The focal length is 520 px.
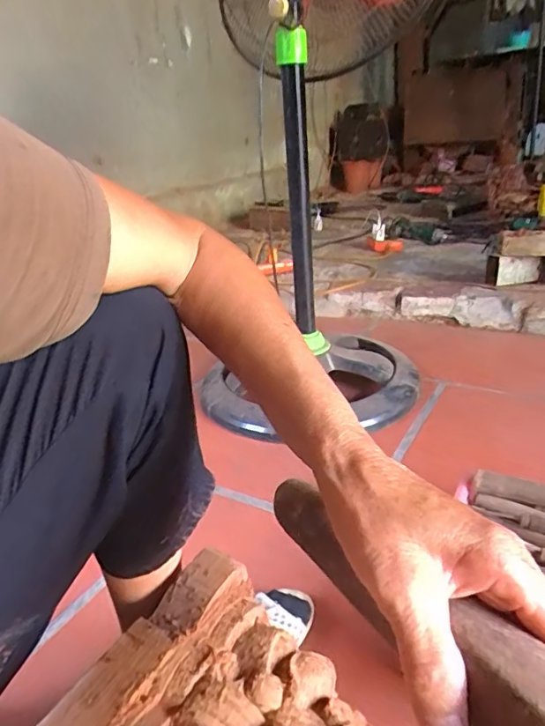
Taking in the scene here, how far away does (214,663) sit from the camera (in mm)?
365

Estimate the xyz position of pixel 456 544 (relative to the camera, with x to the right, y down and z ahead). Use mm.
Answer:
(76, 75, 214)

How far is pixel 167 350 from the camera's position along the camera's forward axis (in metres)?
0.351

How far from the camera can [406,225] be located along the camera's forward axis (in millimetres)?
2105

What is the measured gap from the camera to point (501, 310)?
137.5 cm

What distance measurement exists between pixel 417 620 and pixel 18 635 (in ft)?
0.988

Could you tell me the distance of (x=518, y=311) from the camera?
135.0cm

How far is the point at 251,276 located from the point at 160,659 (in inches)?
10.66

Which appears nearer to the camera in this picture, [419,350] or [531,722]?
[531,722]

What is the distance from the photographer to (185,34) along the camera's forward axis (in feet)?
8.101

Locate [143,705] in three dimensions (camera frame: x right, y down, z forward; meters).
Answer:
(-0.085, 0.225, 0.342)

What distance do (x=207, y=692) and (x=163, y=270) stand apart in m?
0.280

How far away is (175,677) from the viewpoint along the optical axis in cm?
35.8

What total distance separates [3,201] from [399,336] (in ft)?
4.527

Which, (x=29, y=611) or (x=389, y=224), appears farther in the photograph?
(x=389, y=224)

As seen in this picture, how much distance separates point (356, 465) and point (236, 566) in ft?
0.759

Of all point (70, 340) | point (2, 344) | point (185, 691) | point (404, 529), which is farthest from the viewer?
point (185, 691)

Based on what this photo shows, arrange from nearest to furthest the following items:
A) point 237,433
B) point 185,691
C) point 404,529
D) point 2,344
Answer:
point 404,529, point 2,344, point 185,691, point 237,433

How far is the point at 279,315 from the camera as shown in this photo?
1.071ft

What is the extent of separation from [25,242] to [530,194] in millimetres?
2420

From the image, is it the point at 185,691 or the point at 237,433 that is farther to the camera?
the point at 237,433

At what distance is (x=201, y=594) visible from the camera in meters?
0.409

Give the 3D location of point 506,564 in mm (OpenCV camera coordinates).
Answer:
(93, 80, 206)
